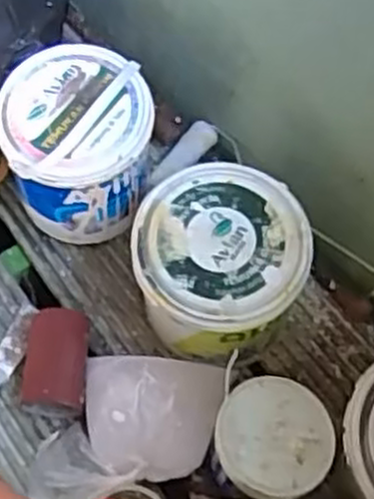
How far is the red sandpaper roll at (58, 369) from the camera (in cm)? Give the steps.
Edges: (58, 307), (51, 413)
Physical span: about 12.4 cm
Span in pixels = sqrt((58 - 51)^2 + (413 - 307)^2) = 106 px
Focal length: about 770 px
Depth = focal length * physical span / span in pixels = 770 * 12.4 / 106 = 90.1 cm
